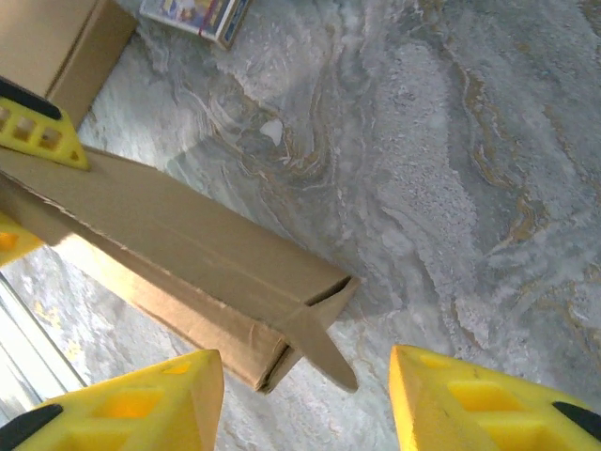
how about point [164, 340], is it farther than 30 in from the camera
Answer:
No
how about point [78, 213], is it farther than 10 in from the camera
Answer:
No
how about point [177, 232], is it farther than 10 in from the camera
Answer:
No
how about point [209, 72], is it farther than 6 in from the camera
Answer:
Yes
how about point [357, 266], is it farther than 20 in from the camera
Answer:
No
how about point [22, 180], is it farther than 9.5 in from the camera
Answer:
No
